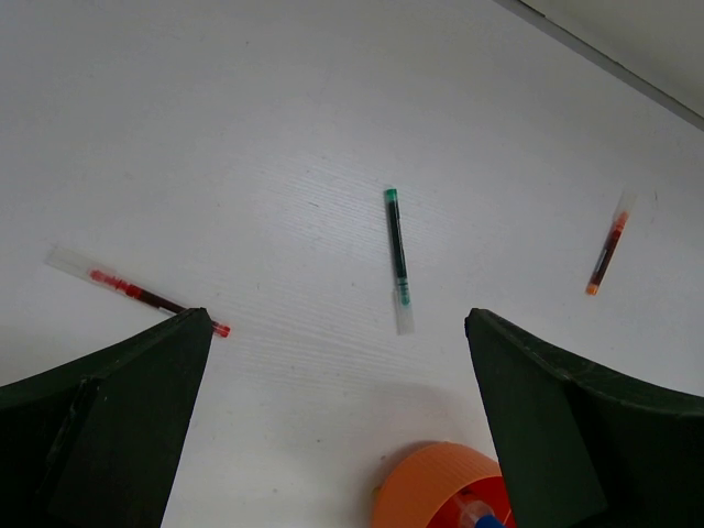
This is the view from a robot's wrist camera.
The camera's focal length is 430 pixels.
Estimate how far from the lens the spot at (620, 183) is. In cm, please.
53.2 centimeters.
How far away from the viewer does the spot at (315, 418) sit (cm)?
39.5 centimeters.
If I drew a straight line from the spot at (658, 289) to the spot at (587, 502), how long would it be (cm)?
60.4 centimeters.
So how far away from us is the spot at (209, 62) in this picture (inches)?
14.0 inches.
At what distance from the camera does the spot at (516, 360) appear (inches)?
4.2 inches.
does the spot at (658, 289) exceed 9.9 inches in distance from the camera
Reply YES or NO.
YES.
